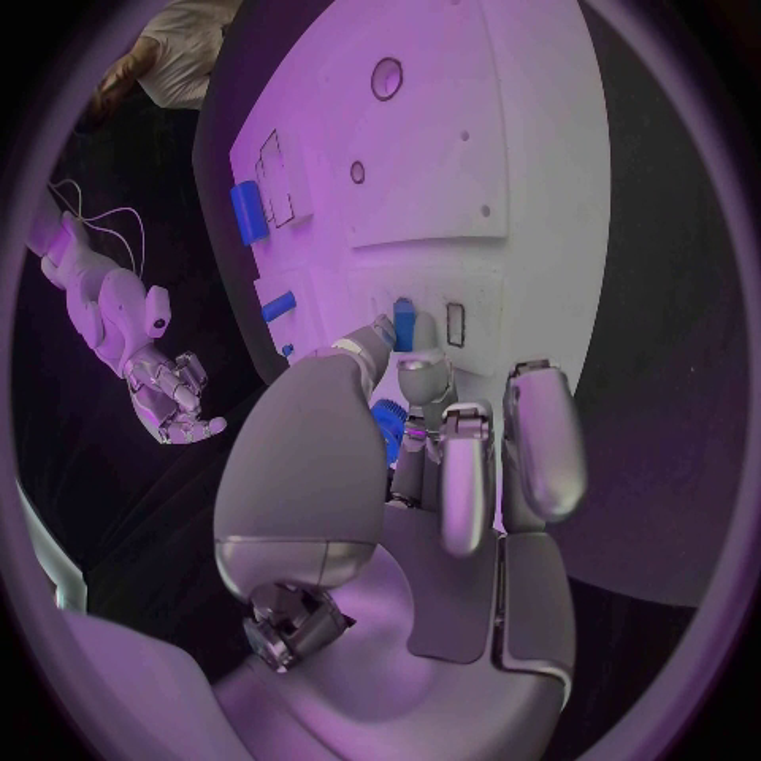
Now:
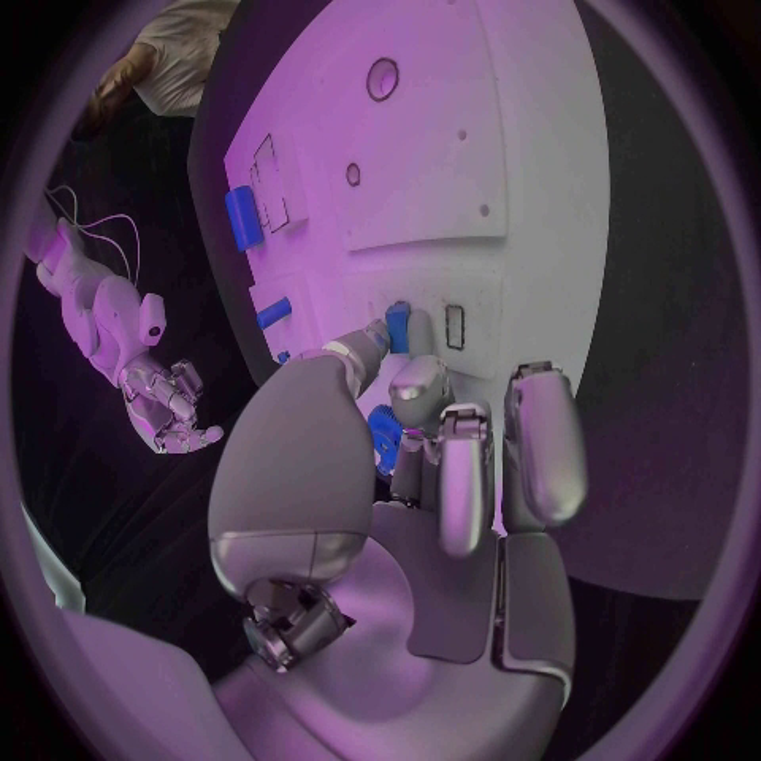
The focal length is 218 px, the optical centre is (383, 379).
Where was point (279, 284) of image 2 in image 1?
[284, 278]
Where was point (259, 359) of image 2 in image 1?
[263, 351]
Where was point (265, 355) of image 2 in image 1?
[269, 348]
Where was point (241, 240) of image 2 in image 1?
[246, 233]
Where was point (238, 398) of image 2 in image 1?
[242, 390]
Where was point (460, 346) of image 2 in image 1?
[460, 343]
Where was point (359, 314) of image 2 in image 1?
[362, 310]
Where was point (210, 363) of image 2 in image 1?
[214, 355]
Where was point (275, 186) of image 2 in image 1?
[280, 182]
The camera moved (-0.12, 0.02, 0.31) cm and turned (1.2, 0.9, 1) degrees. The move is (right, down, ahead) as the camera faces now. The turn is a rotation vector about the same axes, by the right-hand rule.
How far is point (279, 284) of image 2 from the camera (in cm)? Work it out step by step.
Same point in image 1: (284, 278)
Lens distortion: too large to triangulate
Depth by eye: about 22.5 cm
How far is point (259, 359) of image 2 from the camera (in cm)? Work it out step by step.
Same point in image 1: (263, 351)
Lens distortion: too large to triangulate
Depth by eye: about 47.5 cm
